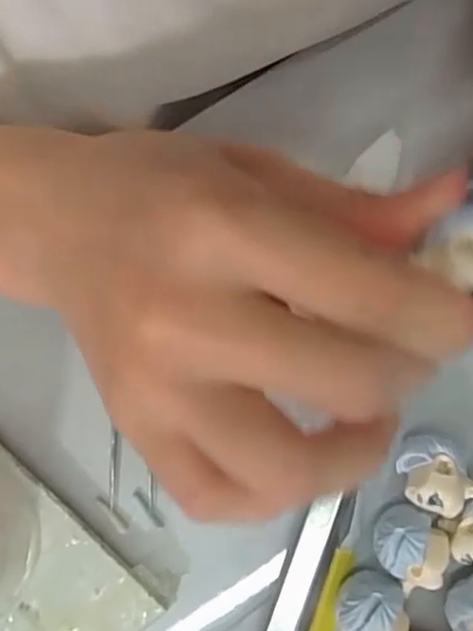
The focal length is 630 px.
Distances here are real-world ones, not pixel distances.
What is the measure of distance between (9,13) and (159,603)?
195mm

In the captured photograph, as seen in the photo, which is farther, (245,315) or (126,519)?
(126,519)

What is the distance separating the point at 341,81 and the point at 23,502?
207 millimetres

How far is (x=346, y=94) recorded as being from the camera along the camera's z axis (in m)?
0.263

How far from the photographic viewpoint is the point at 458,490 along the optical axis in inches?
7.91

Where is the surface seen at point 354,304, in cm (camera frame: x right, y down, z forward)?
(2.5, -0.2, 13.0)

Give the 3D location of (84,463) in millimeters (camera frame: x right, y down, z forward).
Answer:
(-57, 56, 242)

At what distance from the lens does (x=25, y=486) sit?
23.2 cm

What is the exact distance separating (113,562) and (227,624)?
0.046 meters

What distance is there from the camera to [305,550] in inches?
8.12

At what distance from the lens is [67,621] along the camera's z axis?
222 mm

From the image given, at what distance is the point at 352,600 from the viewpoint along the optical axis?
20.2 centimetres

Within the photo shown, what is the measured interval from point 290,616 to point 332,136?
18.2 cm

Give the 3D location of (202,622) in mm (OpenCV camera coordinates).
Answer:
(-11, 108, 222)

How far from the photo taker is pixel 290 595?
0.671 feet

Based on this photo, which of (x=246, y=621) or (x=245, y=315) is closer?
(x=245, y=315)

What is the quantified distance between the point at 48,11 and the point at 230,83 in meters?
0.083

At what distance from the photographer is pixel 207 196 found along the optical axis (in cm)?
12.6

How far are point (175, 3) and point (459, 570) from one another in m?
0.209

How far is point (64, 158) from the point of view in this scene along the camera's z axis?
0.171 m
